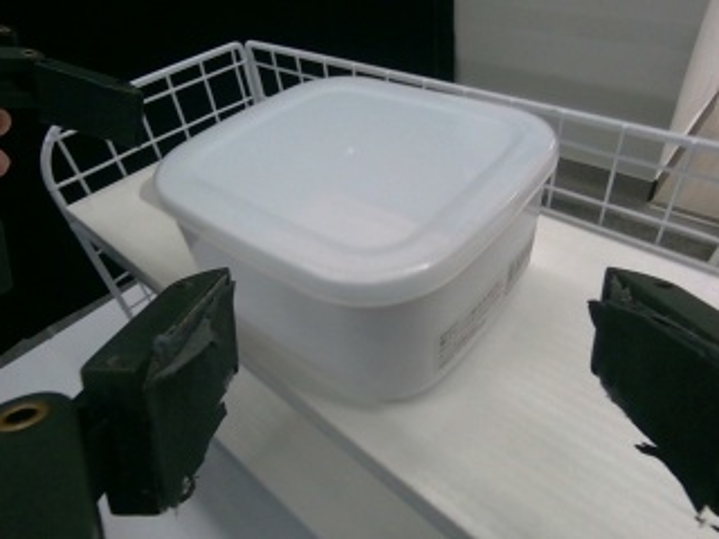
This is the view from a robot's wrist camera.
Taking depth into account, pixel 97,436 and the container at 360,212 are 9.9 cm apart.
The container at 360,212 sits 14.8 cm from the camera.
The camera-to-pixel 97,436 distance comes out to 6.3 cm.
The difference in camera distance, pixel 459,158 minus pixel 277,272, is 2.5 cm.
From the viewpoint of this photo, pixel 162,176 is 17.6 cm away.
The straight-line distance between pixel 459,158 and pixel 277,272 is 7.2 cm.
